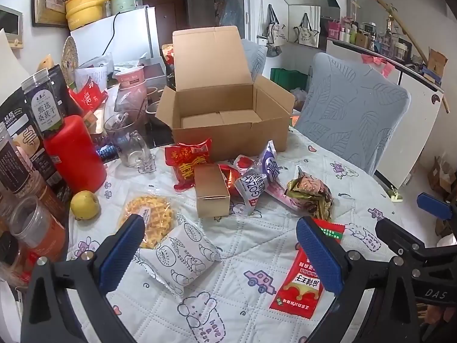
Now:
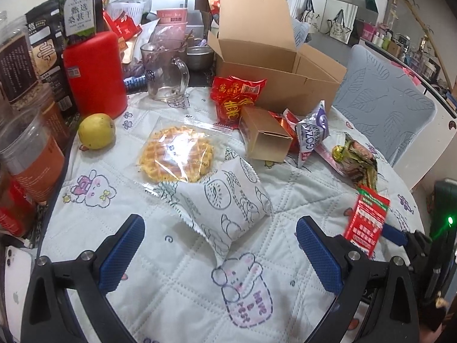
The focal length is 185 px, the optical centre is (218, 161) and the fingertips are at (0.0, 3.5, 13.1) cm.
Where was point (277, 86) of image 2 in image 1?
[225, 138]
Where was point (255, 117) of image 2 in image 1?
[200, 180]
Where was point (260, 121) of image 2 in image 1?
[204, 183]
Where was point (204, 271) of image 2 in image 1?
[173, 306]
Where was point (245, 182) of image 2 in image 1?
[189, 243]
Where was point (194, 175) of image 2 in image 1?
[158, 236]
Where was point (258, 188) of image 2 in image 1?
[201, 245]
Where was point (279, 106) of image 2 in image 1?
[234, 152]
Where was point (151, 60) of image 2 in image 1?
[115, 137]
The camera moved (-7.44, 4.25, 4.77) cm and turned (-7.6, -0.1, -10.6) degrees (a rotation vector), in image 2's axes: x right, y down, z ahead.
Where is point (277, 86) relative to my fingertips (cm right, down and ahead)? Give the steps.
Same point in image 1: (225, 138)
Lens distortion: too large to triangulate
Depth: about 28.3 cm
Right of the camera: about 9.9 cm
Down from the camera: about -12.7 cm
From the fingertips = (right, down, depth) - fingertips = (9.9, -12.7, 28.3) - (0.0, 3.5, 13.1) = (9.9, -16.2, 15.2) cm
Is that point where the fingertips would close? no
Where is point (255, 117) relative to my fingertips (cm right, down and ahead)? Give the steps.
Same point in image 1: (200, 180)
Lens distortion: small
Corrected for the turn = (200, 180) rotated by (7.6, 0.1, 10.6) degrees = (199, 152)
Disparity in x = 199 - 255 = -56 px
Pixels from centre = 199 - 218 = -19 px
Depth = (focal length * move right - pixels from centre * move ahead) / disparity = (185 * (-7.44) - (-19) * 4.77) / (-56) = (-1376.4 - (-90.63)) / (-56) = -1285.77 / (-56) = 23.0 cm
Right of the camera: about 4.8 cm
Down from the camera: about -5.7 cm
From the fingertips = (right, down, depth) - fingertips = (4.8, -5.7, 23.0) - (0.0, 3.5, 13.1) = (4.8, -9.2, 9.9) cm
Is that point where the fingertips would close? no
